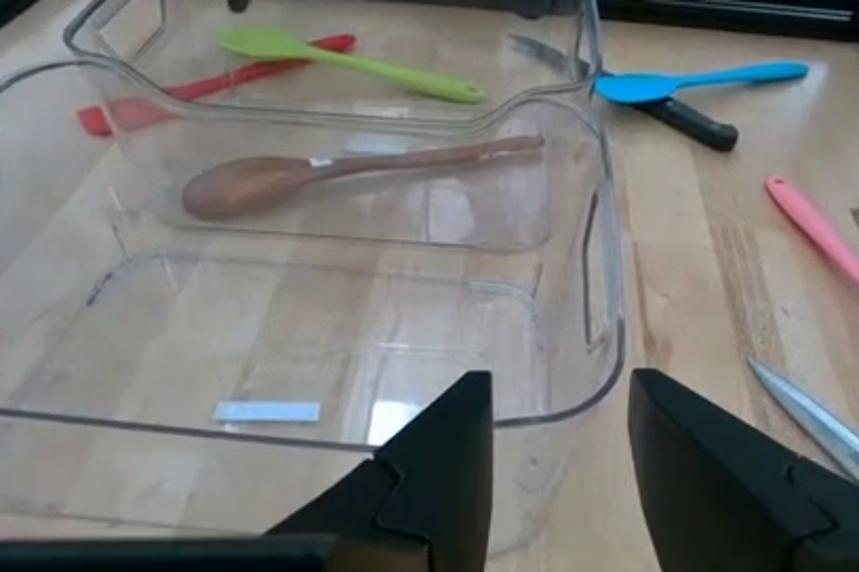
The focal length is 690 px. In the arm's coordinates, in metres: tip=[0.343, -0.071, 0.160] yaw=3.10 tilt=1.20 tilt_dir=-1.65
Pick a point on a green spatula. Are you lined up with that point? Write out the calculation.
Green spatula: at (453, 89)
Where the gripper would land if lowered vertically: below the picture
Error right in the picture ≈ -0.027 m
Error up in the picture ≈ 0.390 m
Picture right, in the arm's axes = (cos(yaw), sin(yaw)) = (cos(3.10), sin(3.10)) = (-0.999, 0.042)
Picture up, in the arm's axes = (-sin(yaw), cos(yaw)) = (-0.042, -0.999)
Move = error right * picture right + error up * picture up = -0.027 * (-0.999, 0.042) + 0.390 * (-0.042, -0.999) = (0.011, -0.391) m
New position = tip + move = (0.343, -0.071) + (0.011, -0.391) = (0.354, -0.462) m
Distance to move = sqrt(0.011^2 + (-0.391)^2) = 0.391 m
Lined up (within 0.02 m)? 0.391 >= 0.02, so no
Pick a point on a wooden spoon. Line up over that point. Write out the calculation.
Wooden spoon: at (247, 184)
Where the gripper would land if lowered vertically: below the picture
Error right in the picture ≈ -0.142 m
Error up in the picture ≈ 0.264 m
Picture right, in the arm's axes = (cos(yaw), sin(yaw)) = (cos(3.10), sin(3.10)) = (-0.999, 0.042)
Picture up, in the arm's axes = (-sin(yaw), cos(yaw)) = (-0.042, -0.999)
Move = error right * picture right + error up * picture up = -0.142 * (-0.999, 0.042) + 0.264 * (-0.042, -0.999) = (0.131, -0.270) m
New position = tip + move = (0.343, -0.071) + (0.131, -0.270) = (0.474, -0.341) m
Distance to move = sqrt(0.131^2 + (-0.270)^2) = 0.300 m
Lined up to begin with (within 0.02 m)? 0.300 >= 0.02, so no
